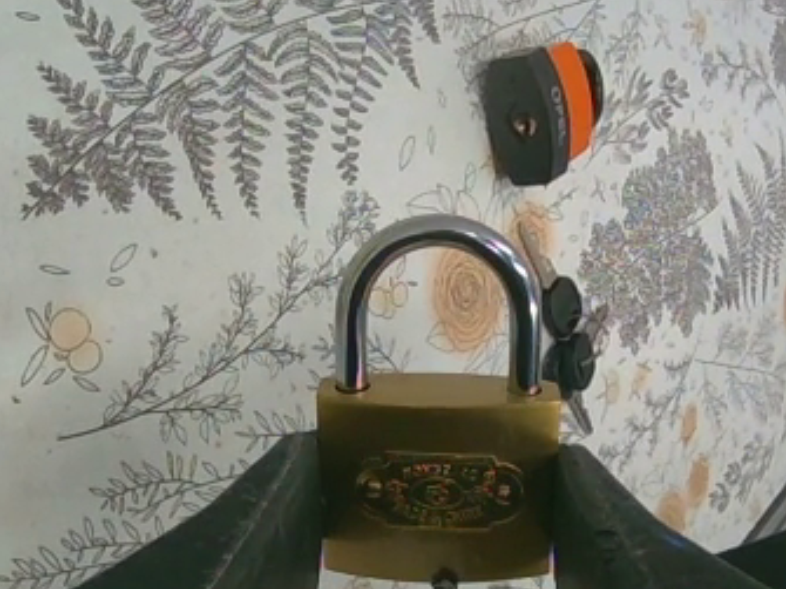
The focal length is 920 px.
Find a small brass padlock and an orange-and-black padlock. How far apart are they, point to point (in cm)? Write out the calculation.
Small brass padlock: at (439, 479), depth ≈ 13.5 cm
Orange-and-black padlock: at (545, 113), depth ≈ 31.6 cm
Difference across the image ≈ 10.6 cm
Depth difference = 31.6 - 13.5 = 18.1 cm
Distance = sqrt(difference across the image^2 + depth difference^2) = sqrt(10.6^2 + 18.1^2) = 21.0 cm
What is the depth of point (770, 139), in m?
0.561
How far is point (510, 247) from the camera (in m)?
0.131
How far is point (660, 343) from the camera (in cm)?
45.7
